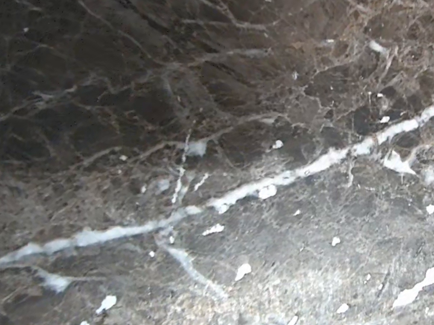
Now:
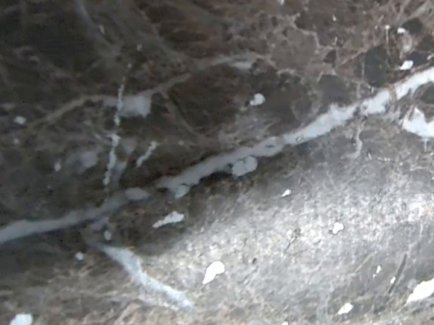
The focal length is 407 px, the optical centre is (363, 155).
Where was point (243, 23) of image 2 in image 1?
[269, 93]
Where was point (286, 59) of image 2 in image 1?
[297, 116]
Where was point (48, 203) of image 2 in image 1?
[135, 214]
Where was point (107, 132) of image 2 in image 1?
[177, 166]
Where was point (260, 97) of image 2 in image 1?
[280, 142]
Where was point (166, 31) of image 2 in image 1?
[218, 99]
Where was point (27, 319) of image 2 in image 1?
[113, 299]
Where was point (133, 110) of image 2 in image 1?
[194, 151]
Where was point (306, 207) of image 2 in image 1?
[312, 224]
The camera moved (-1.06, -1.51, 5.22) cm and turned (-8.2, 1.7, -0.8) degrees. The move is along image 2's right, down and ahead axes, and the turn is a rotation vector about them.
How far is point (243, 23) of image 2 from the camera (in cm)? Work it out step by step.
In image 1: (269, 93)
Lens distortion: small, but non-square pixels can throw off triangulation
Estimated depth ≈ 12.4 cm
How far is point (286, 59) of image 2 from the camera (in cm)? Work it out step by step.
In image 1: (297, 116)
Lens distortion: small, but non-square pixels can throw off triangulation
Estimated depth ≈ 13.2 cm
